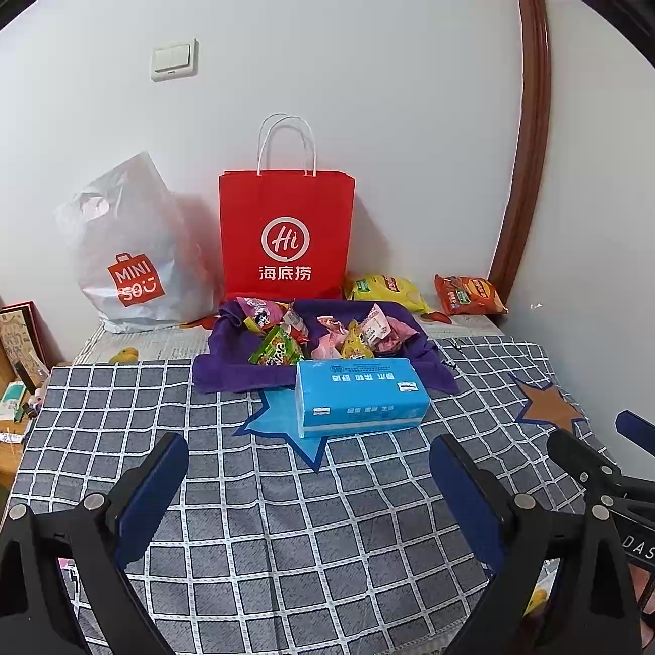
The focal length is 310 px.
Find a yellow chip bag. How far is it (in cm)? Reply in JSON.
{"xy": [371, 287], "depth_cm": 62.8}
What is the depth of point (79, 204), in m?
0.348
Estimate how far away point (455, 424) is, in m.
0.386
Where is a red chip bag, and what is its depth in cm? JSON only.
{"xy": [461, 294], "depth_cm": 66.6}
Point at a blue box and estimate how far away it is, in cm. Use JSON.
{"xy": [340, 396], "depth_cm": 34.7}
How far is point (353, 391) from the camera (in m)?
0.354
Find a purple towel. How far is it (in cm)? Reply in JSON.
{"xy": [226, 369], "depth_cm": 40.5}
